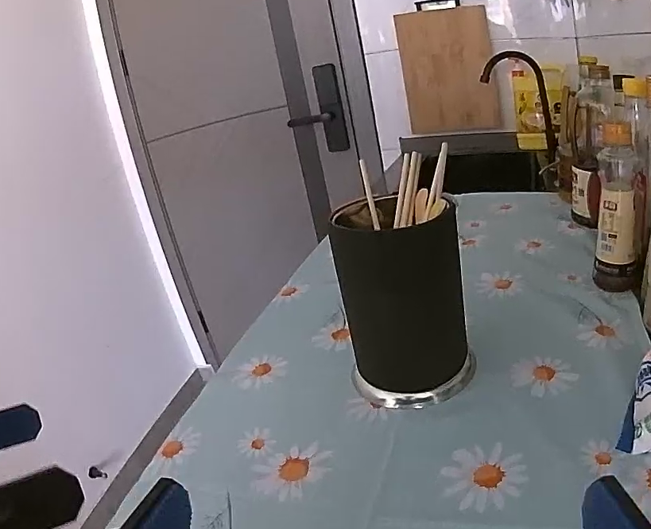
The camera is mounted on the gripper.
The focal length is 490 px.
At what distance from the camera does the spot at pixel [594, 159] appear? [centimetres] approx. 65.6 cm
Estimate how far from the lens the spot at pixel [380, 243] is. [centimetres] approx. 36.5 cm
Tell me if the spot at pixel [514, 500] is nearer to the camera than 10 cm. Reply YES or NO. NO
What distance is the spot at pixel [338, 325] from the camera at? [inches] approx. 22.6 in
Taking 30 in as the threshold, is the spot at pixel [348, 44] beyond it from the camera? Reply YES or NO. YES
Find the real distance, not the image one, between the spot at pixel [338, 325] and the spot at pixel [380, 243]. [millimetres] approx. 229 mm
